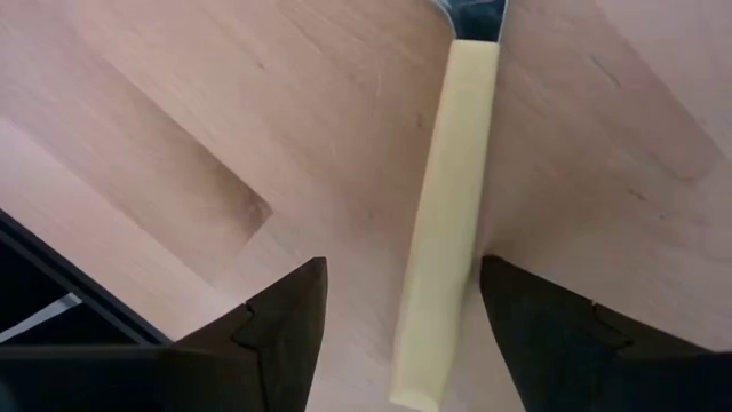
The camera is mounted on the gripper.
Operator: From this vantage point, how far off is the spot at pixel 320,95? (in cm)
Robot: The spot at pixel 320,95 has a depth from the camera of 8.4 cm.
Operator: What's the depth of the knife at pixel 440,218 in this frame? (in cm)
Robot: Judging by eye, the knife at pixel 440,218 is 7.9 cm from the camera.
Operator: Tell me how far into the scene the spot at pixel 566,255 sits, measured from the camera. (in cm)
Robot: The z-distance from the camera to the spot at pixel 566,255 is 8.8 cm.
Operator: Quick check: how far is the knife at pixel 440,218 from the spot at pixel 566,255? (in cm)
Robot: A straight line from the knife at pixel 440,218 to the spot at pixel 566,255 would be 3.5 cm long.
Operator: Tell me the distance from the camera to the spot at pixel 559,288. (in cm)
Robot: The distance from the camera to the spot at pixel 559,288 comes out to 8.1 cm.
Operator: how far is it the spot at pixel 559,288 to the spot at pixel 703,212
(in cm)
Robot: The distance separating the spot at pixel 559,288 and the spot at pixel 703,212 is roughly 3.3 cm.
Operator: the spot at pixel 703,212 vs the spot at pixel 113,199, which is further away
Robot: Looking at the spot at pixel 703,212 and the spot at pixel 113,199, the one further back is the spot at pixel 113,199.
